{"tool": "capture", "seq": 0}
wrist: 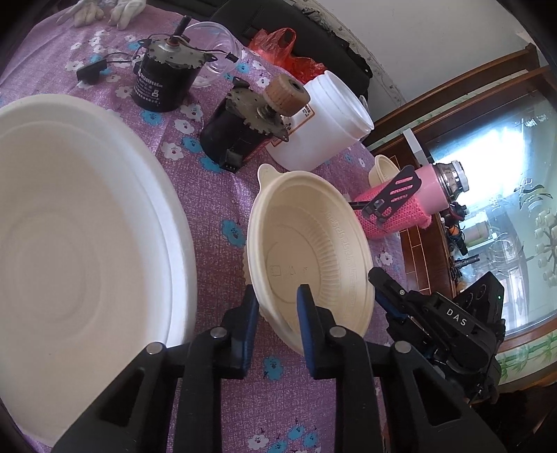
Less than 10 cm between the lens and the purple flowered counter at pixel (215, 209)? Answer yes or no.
no
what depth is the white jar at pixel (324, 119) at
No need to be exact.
18 cm
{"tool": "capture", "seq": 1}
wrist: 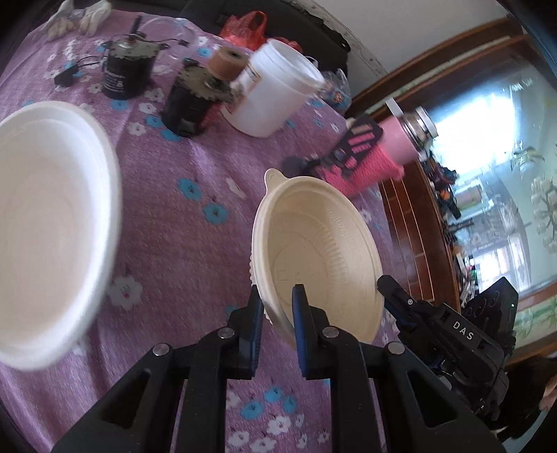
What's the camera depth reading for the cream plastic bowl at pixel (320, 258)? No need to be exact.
19 cm
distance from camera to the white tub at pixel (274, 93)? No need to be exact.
19 cm
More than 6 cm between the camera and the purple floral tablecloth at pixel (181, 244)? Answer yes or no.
yes
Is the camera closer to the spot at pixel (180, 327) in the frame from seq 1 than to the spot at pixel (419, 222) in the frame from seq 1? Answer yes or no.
yes
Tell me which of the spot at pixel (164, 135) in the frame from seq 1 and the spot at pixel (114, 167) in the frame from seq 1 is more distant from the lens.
the spot at pixel (164, 135) in the frame from seq 1
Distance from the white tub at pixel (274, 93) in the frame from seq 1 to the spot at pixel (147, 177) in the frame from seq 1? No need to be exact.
15 cm
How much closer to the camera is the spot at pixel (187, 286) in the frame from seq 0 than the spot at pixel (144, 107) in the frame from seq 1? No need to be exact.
8 cm
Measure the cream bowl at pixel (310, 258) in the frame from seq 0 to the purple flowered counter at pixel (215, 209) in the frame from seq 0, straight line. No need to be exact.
9 cm
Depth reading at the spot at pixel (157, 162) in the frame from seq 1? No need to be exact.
16 cm
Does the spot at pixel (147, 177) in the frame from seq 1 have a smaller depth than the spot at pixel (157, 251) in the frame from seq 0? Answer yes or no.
no
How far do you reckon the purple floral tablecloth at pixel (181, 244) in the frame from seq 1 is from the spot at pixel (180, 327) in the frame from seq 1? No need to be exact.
6 cm
